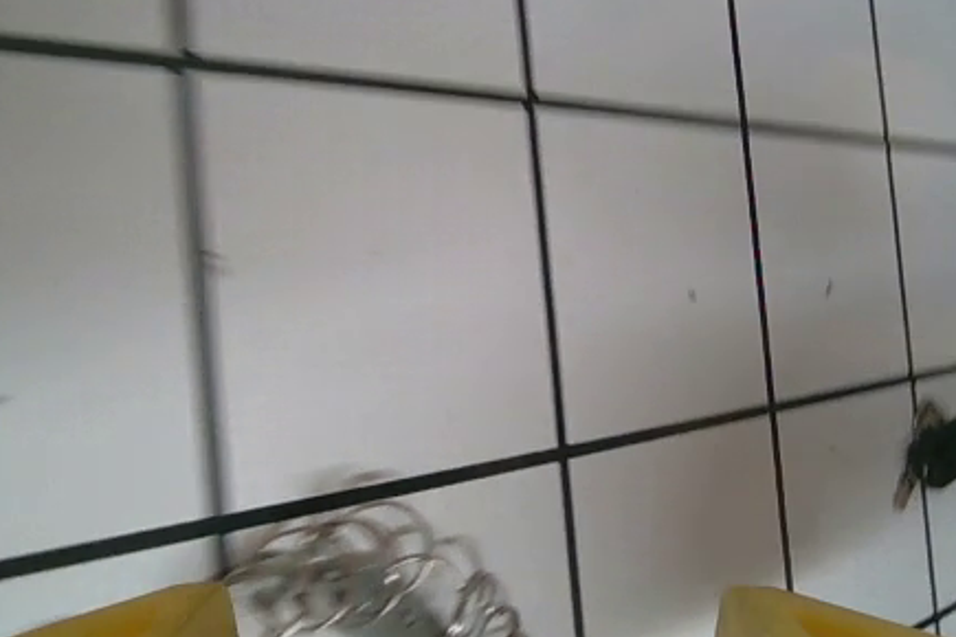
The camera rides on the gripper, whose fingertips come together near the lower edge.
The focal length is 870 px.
The Euclidean distance from the gripper fingertips to the small dark key at [941, 446] is 13.0in.
